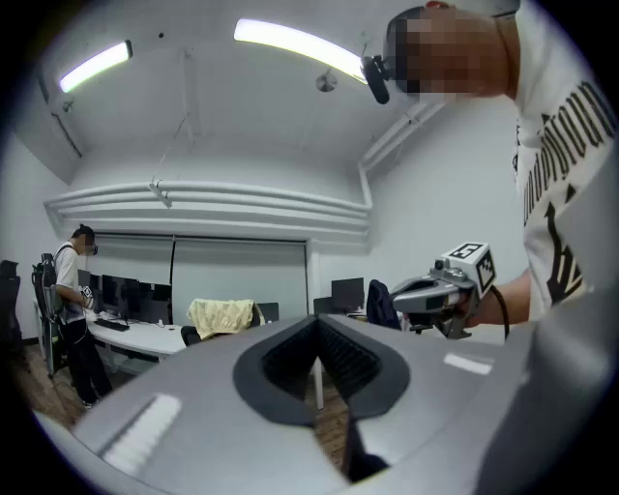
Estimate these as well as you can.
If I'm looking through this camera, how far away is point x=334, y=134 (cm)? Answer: 182 cm
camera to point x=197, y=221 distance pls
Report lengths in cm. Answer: 144 cm
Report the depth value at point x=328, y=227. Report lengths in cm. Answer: 205 cm
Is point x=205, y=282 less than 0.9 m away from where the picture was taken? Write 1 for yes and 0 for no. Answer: 0
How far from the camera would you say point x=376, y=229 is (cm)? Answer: 210 cm
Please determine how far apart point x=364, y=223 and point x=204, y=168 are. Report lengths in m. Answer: 2.36 m
